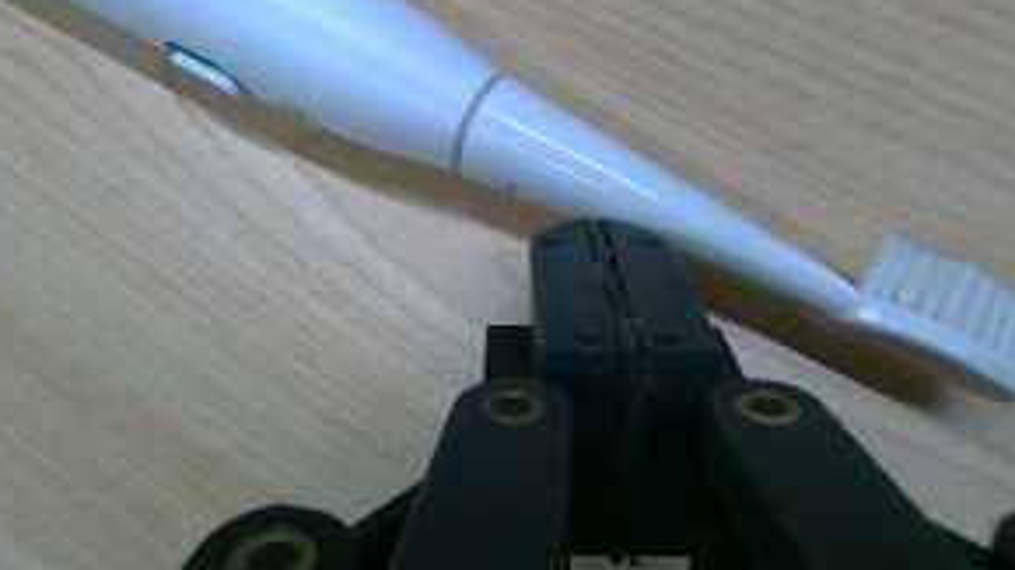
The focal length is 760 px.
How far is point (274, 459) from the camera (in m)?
0.111
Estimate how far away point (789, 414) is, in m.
0.069
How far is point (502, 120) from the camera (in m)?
0.094
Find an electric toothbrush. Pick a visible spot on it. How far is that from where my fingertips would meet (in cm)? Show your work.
Where the fingertips would meet: pixel (591, 278), depth ~ 11.2 cm
Electric toothbrush: pixel (316, 33), depth ~ 11.2 cm
Ahead = object depth - fingertip depth = 11.2 - 11.2 = 0.0 cm
Right of the fingertips ~ -4.0 cm
Down from the fingertips ~ -3.6 cm
Total distance = sqrt(ahead**2 + right**2 + down**2) = sqrt(0.0**2 + (-4.0)**2 + (-3.6)**2) = 5.4 cm
